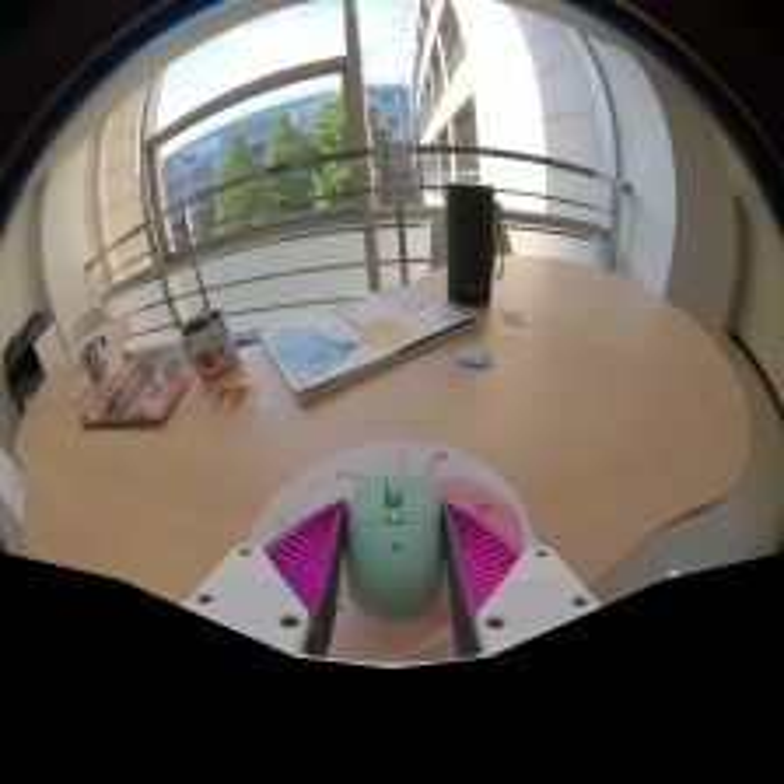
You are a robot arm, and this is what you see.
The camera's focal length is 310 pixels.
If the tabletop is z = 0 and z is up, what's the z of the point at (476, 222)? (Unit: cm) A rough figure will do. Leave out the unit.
15
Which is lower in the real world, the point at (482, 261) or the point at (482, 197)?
point at (482, 261)
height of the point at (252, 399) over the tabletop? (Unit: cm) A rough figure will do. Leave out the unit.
0
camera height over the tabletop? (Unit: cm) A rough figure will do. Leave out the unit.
22
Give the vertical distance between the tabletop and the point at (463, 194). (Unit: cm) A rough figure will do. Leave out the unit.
19
